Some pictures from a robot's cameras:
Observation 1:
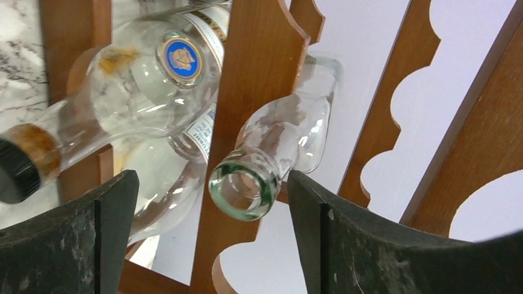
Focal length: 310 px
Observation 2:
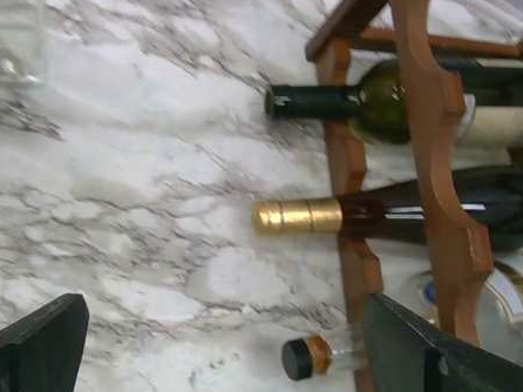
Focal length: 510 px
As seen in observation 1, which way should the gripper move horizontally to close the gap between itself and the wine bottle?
Left.
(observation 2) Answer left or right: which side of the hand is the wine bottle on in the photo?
Right.
